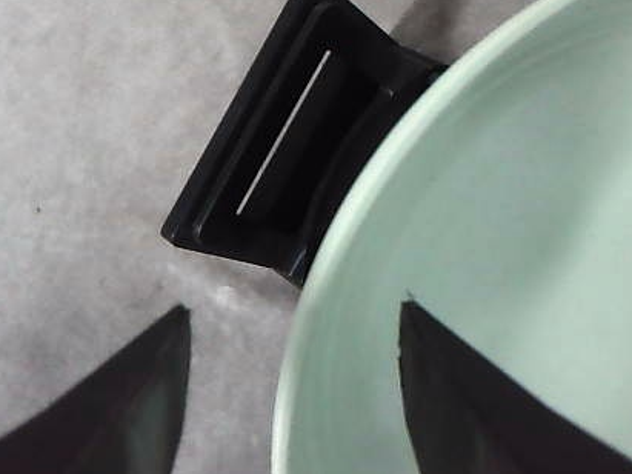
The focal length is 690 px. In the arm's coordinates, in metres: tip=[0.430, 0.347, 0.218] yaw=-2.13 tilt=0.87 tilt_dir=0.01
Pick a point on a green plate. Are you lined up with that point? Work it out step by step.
Green plate: at (566, 200)
Going straight down, the gripper lands at: (298, 327)
Error right in the image: about 0.035 m
Error up in the image: about 0.035 m
Image right, in the arm's axes = (cos(yaw), sin(yaw)) = (cos(-2.13), sin(-2.13)) = (-0.531, -0.848)
Image up, in the arm's axes = (-sin(yaw), cos(yaw)) = (0.848, -0.531)
Move = error right * image right + error up * image up = 0.035 * (-0.531, -0.848) + 0.035 * (0.848, -0.531) = (0.011, -0.048) m
Target = tip + move = (0.430, 0.347) + (0.011, -0.048) = (0.441, 0.299) m
Distance to move = sqrt(0.011^2 + (-0.048)^2) = 0.049 m
Lined up (within 0.02 m)? 0.049 >= 0.02, so no
